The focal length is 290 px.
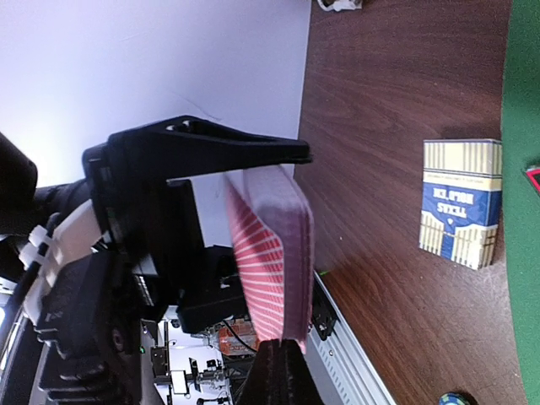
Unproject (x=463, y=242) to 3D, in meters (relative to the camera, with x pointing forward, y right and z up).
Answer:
(0.174, 0.137, -0.030)

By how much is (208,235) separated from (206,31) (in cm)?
42.6

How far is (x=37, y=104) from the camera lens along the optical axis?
407 millimetres

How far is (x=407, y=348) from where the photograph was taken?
0.252 m

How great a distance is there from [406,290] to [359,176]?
14.7 centimetres

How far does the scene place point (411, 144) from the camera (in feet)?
0.814

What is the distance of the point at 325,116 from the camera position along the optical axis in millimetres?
414

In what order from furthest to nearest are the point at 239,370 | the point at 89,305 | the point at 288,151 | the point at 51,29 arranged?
the point at 239,370 → the point at 51,29 → the point at 288,151 → the point at 89,305

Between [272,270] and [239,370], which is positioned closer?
[272,270]

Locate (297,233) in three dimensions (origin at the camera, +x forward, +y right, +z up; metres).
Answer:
(0.083, 0.007, -0.010)

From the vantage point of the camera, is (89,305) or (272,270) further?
(272,270)

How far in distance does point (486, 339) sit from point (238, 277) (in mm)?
197

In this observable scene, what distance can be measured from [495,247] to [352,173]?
0.703 ft

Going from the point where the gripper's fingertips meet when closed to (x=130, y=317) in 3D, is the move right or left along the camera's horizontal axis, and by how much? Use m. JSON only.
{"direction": "left", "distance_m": 0.053}

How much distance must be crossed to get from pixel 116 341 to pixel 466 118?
0.821 ft

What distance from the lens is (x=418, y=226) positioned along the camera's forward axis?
245 mm

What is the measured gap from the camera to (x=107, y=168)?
4.37 inches

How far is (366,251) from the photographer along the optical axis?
0.332m

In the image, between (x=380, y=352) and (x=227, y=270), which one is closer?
(x=227, y=270)

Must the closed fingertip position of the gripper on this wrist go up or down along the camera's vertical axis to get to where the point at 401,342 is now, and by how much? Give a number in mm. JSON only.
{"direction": "down", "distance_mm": 100}

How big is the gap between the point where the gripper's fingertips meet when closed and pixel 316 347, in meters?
0.440

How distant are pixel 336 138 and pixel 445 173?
8.41 inches

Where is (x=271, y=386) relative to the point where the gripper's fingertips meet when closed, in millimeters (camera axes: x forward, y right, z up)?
(-28, -2, 6)

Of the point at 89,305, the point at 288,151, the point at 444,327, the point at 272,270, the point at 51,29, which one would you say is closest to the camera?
the point at 89,305

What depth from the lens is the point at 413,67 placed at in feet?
0.751

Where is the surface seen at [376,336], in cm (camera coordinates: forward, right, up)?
(30.8, 12.5, -16.6)

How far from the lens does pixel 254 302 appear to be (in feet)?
0.371
